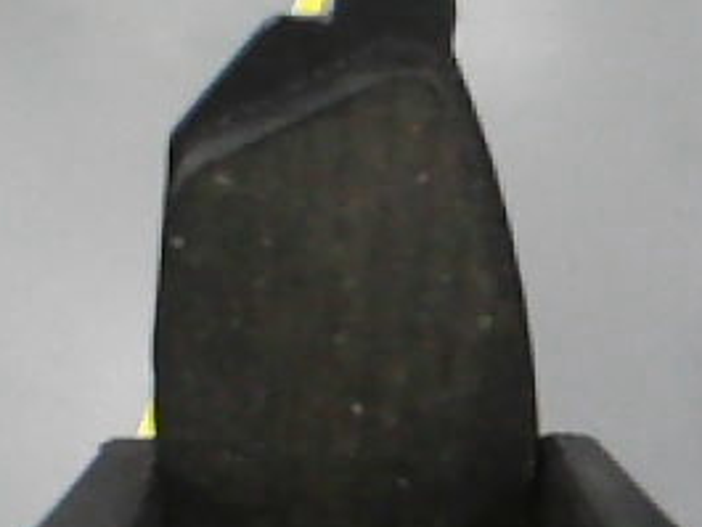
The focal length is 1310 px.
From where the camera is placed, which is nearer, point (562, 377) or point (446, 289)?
point (446, 289)

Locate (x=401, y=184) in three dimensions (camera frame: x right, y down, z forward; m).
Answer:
(0.005, -0.007, 0.123)

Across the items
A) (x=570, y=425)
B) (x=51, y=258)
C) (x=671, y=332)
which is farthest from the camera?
(x=51, y=258)

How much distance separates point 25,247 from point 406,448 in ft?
6.162

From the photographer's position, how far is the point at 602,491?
0.368ft

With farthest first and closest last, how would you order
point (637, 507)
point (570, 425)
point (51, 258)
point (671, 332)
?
1. point (51, 258)
2. point (671, 332)
3. point (570, 425)
4. point (637, 507)

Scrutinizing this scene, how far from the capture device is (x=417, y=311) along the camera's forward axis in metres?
0.121

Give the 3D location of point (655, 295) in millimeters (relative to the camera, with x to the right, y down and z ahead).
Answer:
(416, 43, 1792)

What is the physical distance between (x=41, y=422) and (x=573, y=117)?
1030mm

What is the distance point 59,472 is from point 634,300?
791 millimetres

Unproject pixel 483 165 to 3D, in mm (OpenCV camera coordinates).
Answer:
(13, -9, 125)

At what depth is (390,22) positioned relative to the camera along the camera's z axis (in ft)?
0.417

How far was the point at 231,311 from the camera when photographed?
12.1cm

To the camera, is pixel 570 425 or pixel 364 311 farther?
pixel 570 425

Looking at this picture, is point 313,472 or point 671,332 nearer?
point 313,472

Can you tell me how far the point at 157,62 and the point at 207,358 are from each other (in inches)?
91.20

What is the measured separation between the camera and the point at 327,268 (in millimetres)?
122

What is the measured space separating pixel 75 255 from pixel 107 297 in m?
0.120

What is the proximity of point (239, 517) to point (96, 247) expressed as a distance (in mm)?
1841

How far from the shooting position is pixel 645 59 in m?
2.320

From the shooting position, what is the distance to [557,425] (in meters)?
1.601

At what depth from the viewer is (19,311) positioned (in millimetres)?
1813

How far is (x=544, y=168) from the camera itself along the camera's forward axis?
2058 millimetres
